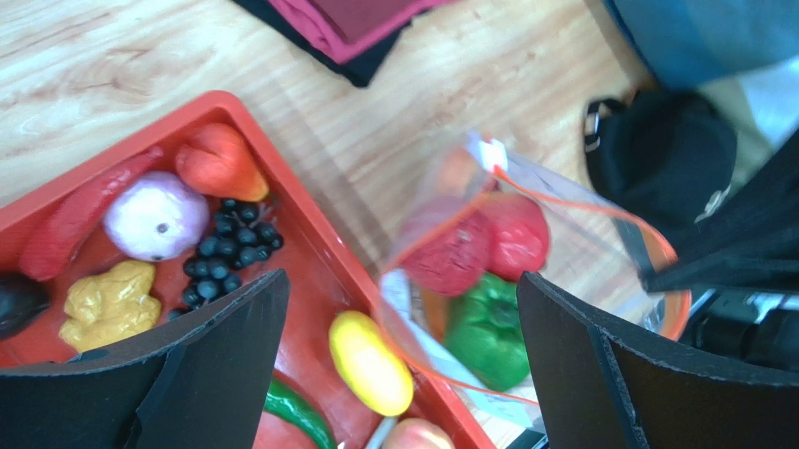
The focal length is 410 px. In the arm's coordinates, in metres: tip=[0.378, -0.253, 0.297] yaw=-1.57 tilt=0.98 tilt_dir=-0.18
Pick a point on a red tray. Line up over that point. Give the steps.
Red tray: at (334, 287)
Spot straight below the gripper: (338, 269)
Offset right in the picture: about 0.002 m
Offset up in the picture: about -0.020 m
Picture right, in the arm's axes = (cos(yaw), sin(yaw)) = (cos(-1.57), sin(-1.57)) = (0.001, -1.000)
Picture up, in the arm's axes = (-sin(yaw), cos(yaw)) = (1.000, 0.001)
Move = offset right * picture right + offset up * picture up = 0.002 * (0.001, -1.000) + (-0.020) * (1.000, 0.001) = (-0.020, -0.002) m
Goal = tip + move = (0.378, -0.253) + (-0.020, -0.002) = (0.358, -0.255) m
Length of the move = sqrt((-0.020)^2 + (-0.002)^2) = 0.02010 m
Already lined up (within 0.02 m)? 0.02010 >= 0.02, so no
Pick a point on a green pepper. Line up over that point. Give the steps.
Green pepper: at (484, 340)
Spot straight below the gripper: (338, 269)
Offset right in the picture: about 0.082 m
Offset up in the picture: about -0.043 m
Picture right, in the arm's axes = (cos(yaw), sin(yaw)) = (cos(-1.57), sin(-1.57)) = (0.001, -1.000)
Picture up, in the arm's axes = (-sin(yaw), cos(yaw)) = (1.000, 0.001)
Move = offset right * picture right + offset up * picture up = 0.082 * (0.001, -1.000) + (-0.043) * (1.000, 0.001) = (-0.043, -0.082) m
Goal = tip + move = (0.378, -0.253) + (-0.043, -0.082) = (0.335, -0.335) m
Length of the move = sqrt((-0.043)^2 + (-0.082)^2) = 0.093 m
Already lined up (within 0.02 m)? 0.093 >= 0.02, so no
